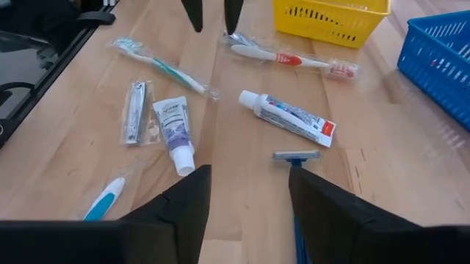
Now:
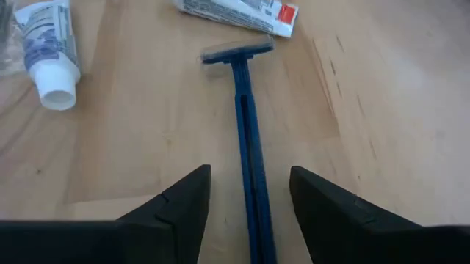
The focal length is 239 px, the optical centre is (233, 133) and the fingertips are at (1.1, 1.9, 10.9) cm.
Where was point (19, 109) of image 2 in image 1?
[156, 167]
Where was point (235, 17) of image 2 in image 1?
[294, 128]
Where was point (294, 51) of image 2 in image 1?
[332, 157]
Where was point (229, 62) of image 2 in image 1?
[290, 161]
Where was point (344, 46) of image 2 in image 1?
[366, 158]
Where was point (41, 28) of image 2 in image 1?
[177, 122]
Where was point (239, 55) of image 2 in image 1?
[296, 159]
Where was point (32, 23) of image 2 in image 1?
[169, 116]
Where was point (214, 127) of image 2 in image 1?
[277, 203]
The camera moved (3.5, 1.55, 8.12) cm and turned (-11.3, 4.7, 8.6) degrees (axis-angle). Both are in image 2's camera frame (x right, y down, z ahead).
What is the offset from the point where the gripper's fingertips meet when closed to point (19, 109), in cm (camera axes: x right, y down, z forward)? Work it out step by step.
Match in image 1: (156, 167)
Lens distortion: small
Without the rotation = (156, 167) rotated by (11.3, -4.7, -8.6) degrees = (138, 133)
Shift in x = 138 − 19 = 119 px
Pixels from centre = 138 − 233 = -95 px
Depth = (focal length × move right − pixels from centre × move ahead) ÷ shift = (239 × 3.5 − (-95) × 8.12) ÷ 119 = (836.5 − (-771.4)) ÷ 119 = 1607.9 ÷ 119 = 13.5 cm
Right of the camera = (x − centre x) × depth ÷ focal length = (19 − 233) × 13.5 ÷ 239 = -12.1 cm
Down from the camera = (y − centre y) × depth ÷ focal length = (109 − 133) × 13.5 ÷ 239 = -1.4 cm
From the fingertips = (right, down, depth) − fingertips = (-12.1, -1.4, 13.5) − (1.1, 1.9, 10.9) = (-13.2, -3.3, 2.6) cm
If I closed now, would that point be between the fingertips? no
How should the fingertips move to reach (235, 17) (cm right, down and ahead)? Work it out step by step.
Match in image 1: (294, 128)
Lens distortion: small
Without the rotation = (294, 128) rotated by (11.3, -4.7, -8.6) degrees = (270, 73)
Shift in y = 73 − 17 = 56 px
Pixels from centre = 73 − 133 = -60 px
Depth = (focal length × move down − pixels from centre × move ahead) ÷ shift = (239 × 1.55 − (-60) × 8.12) ÷ 56 = (370.45 − (-487.2)) ÷ 56 = 857.65 ÷ 56 = 15.3 cm
Right of the camera = (x − centre x) × depth ÷ focal length = (235 − 233) × 15.3 ÷ 239 = 0.1 cm
Down from the camera = (y − centre y) × depth ÷ focal length = (17 − 133) × 15.3 ÷ 239 = -7.4 cm
From the fingertips = (right, down, depth) − fingertips = (0.1, -7.4, 15.3) − (1.1, 1.9, 10.9) = (-1.0, -9.3, 4.4) cm
If I closed now, would that point be between the fingertips? no
